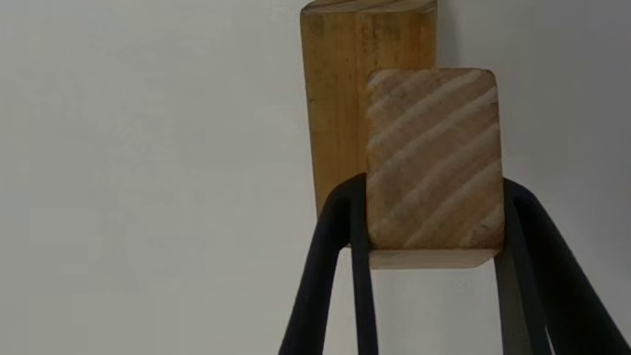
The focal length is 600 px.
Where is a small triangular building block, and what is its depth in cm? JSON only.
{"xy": [433, 153], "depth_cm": 10.9}
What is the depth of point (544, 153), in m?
0.181
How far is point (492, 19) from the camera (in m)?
0.163
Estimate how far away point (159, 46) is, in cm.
17.5
